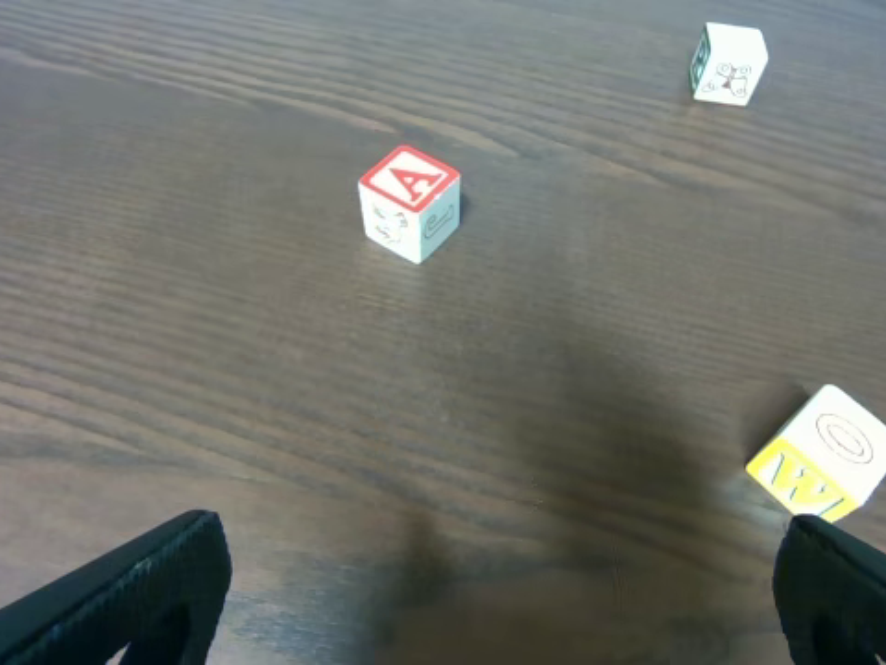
Prompt: Along the direction of approach, how far does the pale block seen at column 728, row 65 lie ahead of the tips? Tell me briefly.
Response: The pale block seen at column 728, row 65: 270 millimeters.

Prompt: What's the lateral misalignment of the yellow-sided block seen at column 790, row 477 relative to the jaws? Tell me briefly.
Response: 95 millimeters right, approximately.

Prompt: How far in front of the tool tip does the yellow-sided block seen at column 790, row 477 sit along the gripper's pointing direction, ignoring sideways offset? Tell me briefly.
Response: Roughly 83 millimeters.

Prompt: To grab the pale block seen at column 728, row 65, do I steer left or right? Answer in a sentence.
Response: The answer is right.

